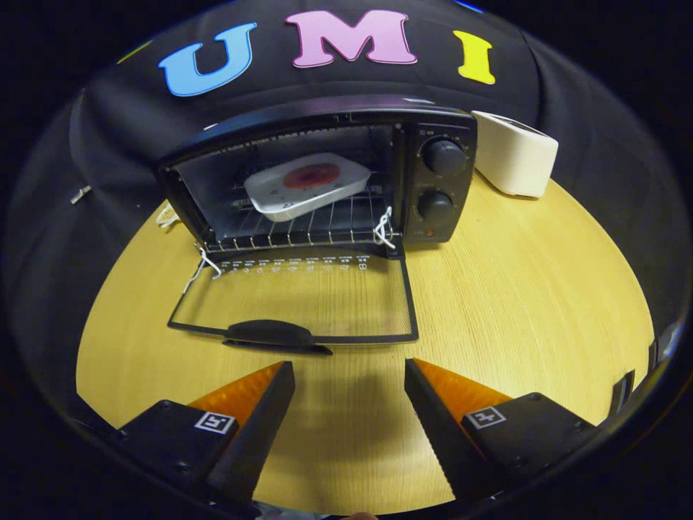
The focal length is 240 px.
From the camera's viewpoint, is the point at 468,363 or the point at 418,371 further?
the point at 468,363

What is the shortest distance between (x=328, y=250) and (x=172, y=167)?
0.236 m

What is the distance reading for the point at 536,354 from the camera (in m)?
0.174

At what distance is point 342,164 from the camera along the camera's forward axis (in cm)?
31.0

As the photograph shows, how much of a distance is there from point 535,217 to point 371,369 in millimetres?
408

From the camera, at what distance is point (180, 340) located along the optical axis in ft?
0.790

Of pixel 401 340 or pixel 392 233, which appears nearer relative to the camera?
pixel 401 340

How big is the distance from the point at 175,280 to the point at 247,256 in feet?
0.487

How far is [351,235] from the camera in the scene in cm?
25.9

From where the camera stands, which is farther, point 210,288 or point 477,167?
point 477,167

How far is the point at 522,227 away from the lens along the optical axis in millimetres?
309

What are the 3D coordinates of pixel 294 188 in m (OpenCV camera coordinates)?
(-0.067, -0.105, 0.284)

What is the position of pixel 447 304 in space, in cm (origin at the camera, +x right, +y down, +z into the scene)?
(11.2, 5.5, 24.0)

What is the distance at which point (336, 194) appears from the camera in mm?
272

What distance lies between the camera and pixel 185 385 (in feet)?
0.643

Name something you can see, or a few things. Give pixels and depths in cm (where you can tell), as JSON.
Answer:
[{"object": "white box", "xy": [515, 153], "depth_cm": 29.5}, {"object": "dark handle", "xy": [271, 334], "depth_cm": 19.9}, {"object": "wire rack", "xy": [307, 227]}, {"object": "wooden counter", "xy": [531, 303], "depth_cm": 21.8}, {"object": "toaster oven", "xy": [322, 180], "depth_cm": 28.7}]

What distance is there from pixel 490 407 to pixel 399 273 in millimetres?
218

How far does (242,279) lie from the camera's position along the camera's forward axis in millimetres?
298
